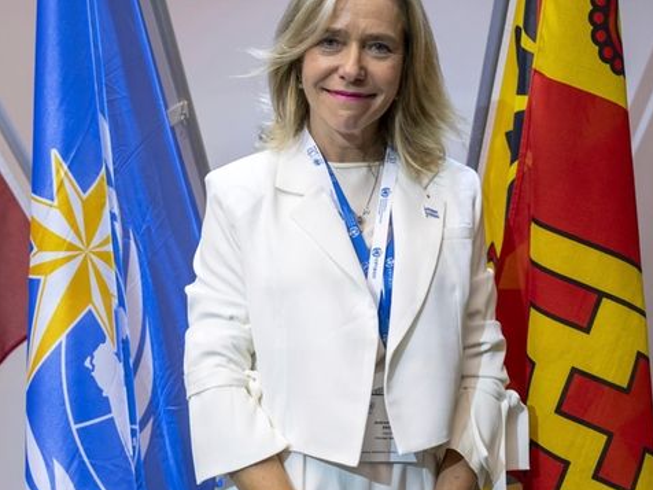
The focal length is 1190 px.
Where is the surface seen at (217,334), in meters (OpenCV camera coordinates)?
(-0.15, 0.12, 1.62)

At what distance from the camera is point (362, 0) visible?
5.23ft

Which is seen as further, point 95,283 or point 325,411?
point 95,283

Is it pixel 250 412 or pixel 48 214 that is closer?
pixel 250 412

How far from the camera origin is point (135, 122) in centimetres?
201

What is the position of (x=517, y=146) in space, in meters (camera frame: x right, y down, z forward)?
(0.32, -0.16, 2.00)

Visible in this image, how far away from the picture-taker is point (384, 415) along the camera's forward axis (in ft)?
5.25

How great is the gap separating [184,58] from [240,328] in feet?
3.16

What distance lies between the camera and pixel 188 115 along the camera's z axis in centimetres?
212

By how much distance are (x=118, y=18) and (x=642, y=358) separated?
3.35ft

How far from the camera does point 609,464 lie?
6.11 ft

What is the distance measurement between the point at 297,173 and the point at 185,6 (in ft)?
2.92

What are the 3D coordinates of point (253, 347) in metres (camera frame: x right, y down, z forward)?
(-0.10, 0.14, 1.65)

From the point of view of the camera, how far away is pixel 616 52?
191 centimetres

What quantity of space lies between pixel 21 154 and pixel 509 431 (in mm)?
1064

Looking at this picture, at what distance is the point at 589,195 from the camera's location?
1874mm

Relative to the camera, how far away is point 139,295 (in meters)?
2.00

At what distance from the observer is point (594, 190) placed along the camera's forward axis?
1.87 meters

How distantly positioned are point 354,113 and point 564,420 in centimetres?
61

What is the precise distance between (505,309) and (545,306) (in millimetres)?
120
